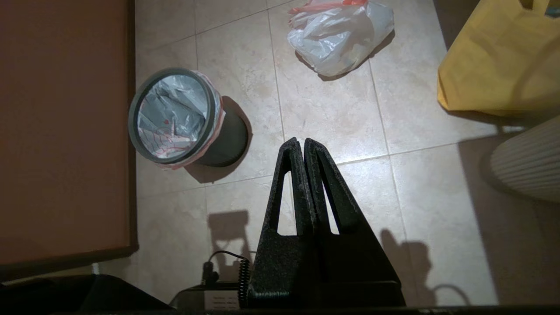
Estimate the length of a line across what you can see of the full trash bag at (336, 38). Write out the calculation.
Physical span: about 28.0 cm
Endpoints: (287, 38), (384, 38)
Span in the image = 384 - 287 = 97 px
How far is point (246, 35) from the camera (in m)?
1.043
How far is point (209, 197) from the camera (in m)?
0.968
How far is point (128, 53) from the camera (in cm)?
117.6
